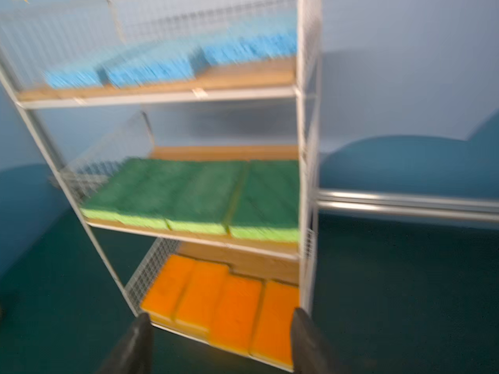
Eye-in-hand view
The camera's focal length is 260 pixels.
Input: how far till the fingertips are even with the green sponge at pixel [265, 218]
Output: 166 mm in the pointing direction.
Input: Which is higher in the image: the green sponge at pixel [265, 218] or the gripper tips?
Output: The green sponge at pixel [265, 218] is higher in the image.
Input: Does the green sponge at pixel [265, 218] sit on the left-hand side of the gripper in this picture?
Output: no
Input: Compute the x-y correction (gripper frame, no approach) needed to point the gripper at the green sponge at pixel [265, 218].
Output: It's 51 mm to the right and 66 mm down in the gripper's frame.
